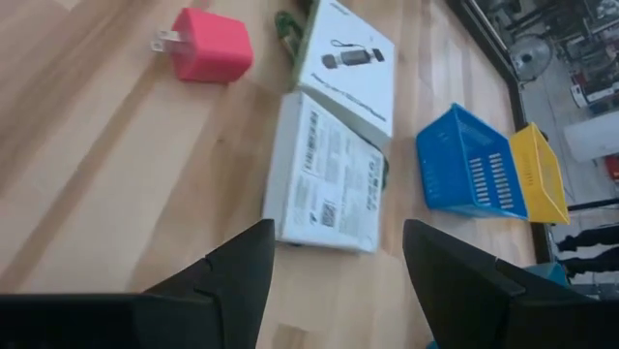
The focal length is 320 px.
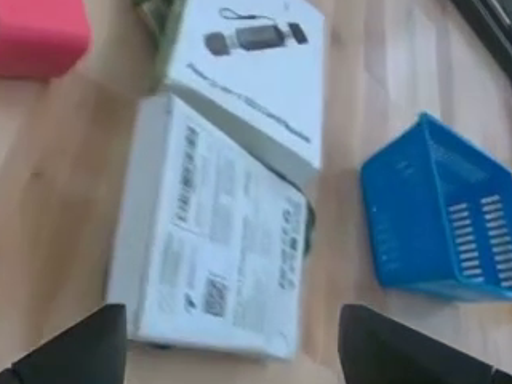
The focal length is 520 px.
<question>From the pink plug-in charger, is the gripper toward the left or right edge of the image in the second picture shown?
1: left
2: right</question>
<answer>2: right</answer>
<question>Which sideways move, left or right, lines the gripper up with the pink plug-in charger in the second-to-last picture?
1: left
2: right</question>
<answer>1: left</answer>
